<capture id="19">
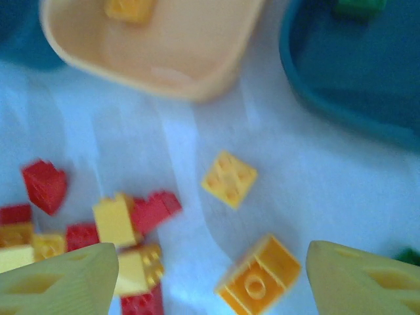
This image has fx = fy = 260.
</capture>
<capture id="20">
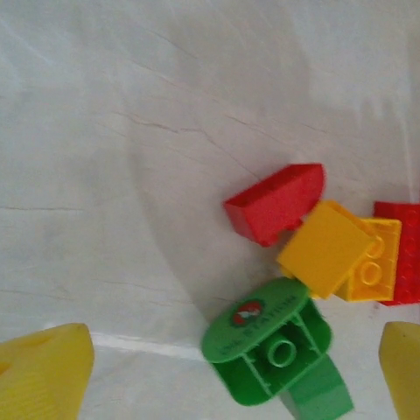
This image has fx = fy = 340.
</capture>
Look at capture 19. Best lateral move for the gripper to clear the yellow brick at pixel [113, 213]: right.
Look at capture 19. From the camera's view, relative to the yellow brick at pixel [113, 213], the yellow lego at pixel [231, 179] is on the right.
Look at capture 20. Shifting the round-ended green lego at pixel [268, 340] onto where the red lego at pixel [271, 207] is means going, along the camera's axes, 0 cm to the right, 6 cm up and 0 cm back.
